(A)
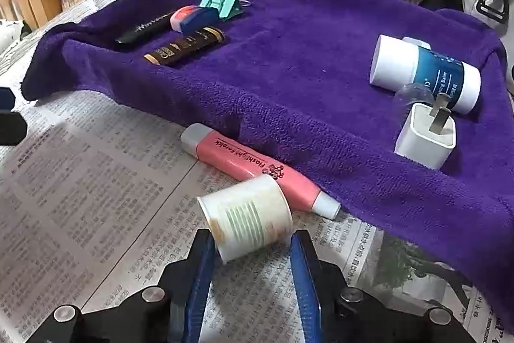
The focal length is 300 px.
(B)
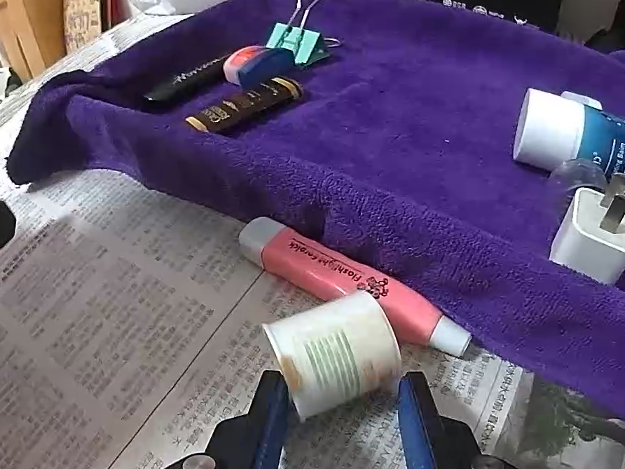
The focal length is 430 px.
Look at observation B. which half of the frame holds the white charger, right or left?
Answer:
Right
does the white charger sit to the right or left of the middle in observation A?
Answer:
Right
